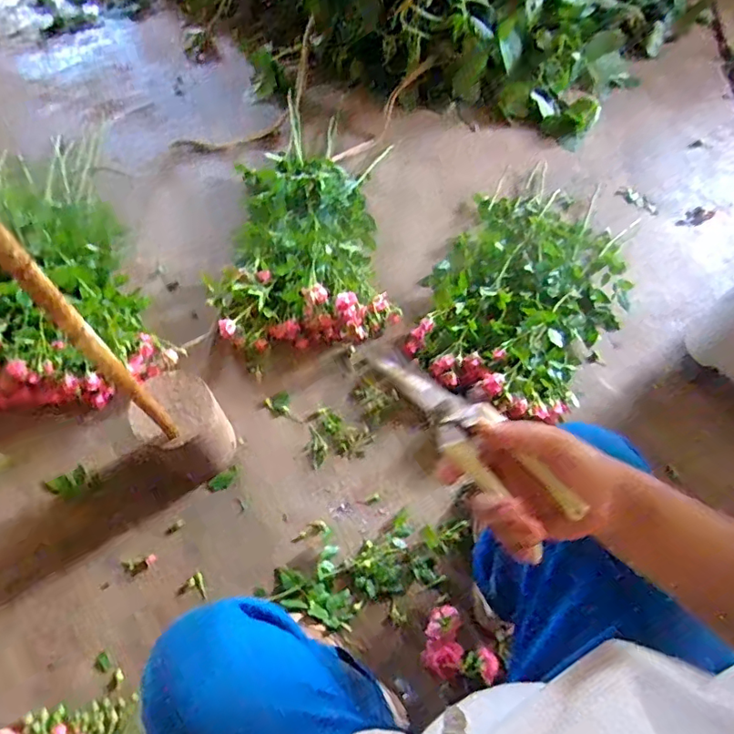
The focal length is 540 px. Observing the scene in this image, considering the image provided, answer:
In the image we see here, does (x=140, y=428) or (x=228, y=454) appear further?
(x=228, y=454)

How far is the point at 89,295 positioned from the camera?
3.083 feet

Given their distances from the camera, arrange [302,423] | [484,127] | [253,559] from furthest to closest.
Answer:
[484,127] > [302,423] > [253,559]

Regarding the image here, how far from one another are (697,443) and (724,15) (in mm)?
1536

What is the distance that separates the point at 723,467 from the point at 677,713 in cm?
89.3

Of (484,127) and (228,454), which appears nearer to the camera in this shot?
(228,454)

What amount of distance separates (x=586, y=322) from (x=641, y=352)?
116mm

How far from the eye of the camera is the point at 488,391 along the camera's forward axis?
94.2 centimetres

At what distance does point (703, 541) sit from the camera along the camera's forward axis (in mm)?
373

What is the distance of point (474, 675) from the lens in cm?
79.1

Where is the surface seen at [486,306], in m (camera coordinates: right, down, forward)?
(0.230, -0.116, 1.032)

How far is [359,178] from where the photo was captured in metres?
1.24

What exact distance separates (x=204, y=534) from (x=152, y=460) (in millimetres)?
160

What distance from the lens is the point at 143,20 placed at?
60.93 inches

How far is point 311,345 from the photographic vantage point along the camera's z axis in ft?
3.42

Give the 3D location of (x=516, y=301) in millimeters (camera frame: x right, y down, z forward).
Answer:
(291, -127, 1043)

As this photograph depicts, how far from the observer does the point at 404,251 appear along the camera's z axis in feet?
3.88

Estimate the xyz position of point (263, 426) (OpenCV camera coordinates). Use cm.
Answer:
(-18.9, 10.9, 98.0)

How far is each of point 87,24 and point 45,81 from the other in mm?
240

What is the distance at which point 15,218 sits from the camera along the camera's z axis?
1.08 meters

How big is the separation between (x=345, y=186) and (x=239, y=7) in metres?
0.70

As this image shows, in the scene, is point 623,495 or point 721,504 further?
point 721,504

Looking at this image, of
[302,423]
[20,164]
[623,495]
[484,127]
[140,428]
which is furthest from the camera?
[484,127]
